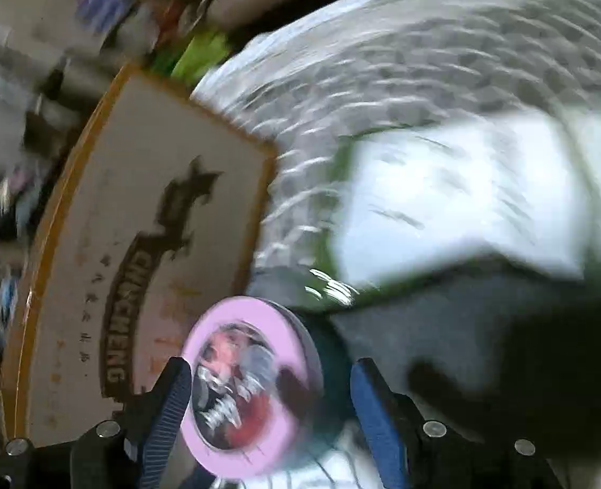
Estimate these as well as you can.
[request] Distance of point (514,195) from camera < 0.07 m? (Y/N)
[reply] N
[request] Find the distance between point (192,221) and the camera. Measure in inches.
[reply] 8.8 in
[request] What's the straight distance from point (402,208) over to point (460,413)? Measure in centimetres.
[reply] 9.5 cm
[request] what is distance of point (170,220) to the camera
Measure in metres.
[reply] 0.211 m
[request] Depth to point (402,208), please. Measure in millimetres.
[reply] 130 mm
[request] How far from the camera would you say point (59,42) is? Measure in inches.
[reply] 45.9 in
